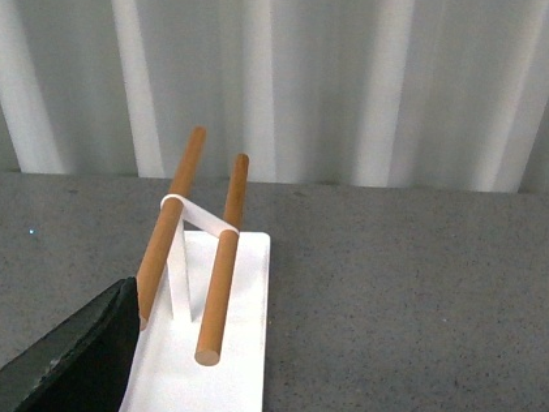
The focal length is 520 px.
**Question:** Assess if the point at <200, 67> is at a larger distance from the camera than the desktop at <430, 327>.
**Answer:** Yes

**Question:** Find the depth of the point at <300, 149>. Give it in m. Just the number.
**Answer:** 0.669

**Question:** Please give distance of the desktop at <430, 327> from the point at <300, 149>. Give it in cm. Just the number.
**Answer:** 28.9

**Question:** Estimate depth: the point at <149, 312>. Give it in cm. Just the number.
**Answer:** 30.1

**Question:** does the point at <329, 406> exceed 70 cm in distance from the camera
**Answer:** No

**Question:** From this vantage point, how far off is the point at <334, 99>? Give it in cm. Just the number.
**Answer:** 64.5

